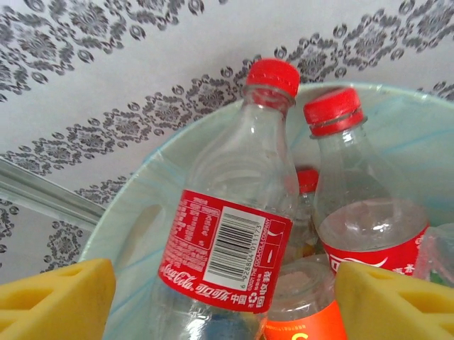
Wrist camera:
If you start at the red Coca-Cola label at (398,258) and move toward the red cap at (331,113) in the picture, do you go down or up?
up
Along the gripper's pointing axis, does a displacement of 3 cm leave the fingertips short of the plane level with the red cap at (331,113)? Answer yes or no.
Yes
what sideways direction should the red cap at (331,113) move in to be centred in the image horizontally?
left
